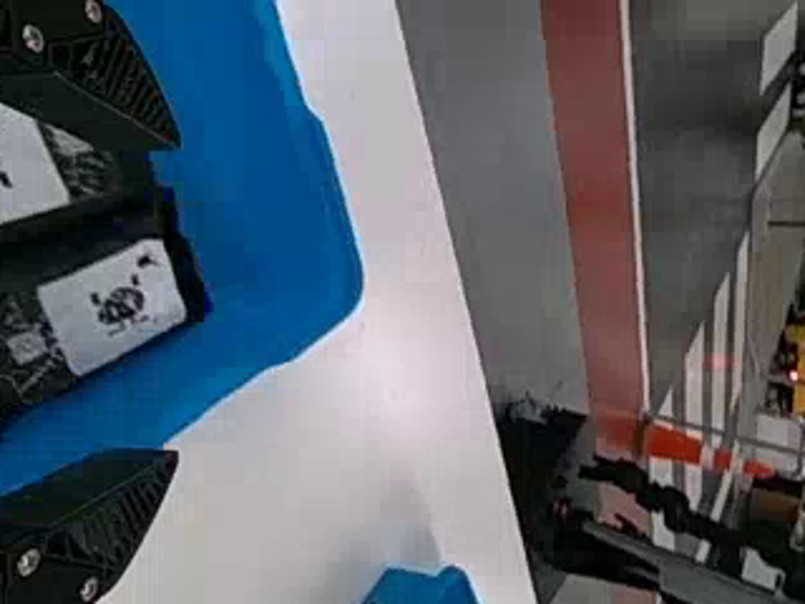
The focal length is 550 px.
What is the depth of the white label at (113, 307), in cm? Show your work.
True size ≈ 6.2 cm
Endpoints: (56, 333), (174, 281)
Size in the image = √((174 - 56)² + (333 - 281)²) = 129 px
Distance from the camera = focal length × true size / size in the image = 550 × 6.2 / 129 = 26.4 cm
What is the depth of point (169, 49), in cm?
31.8
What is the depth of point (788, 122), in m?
7.06
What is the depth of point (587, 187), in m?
2.62
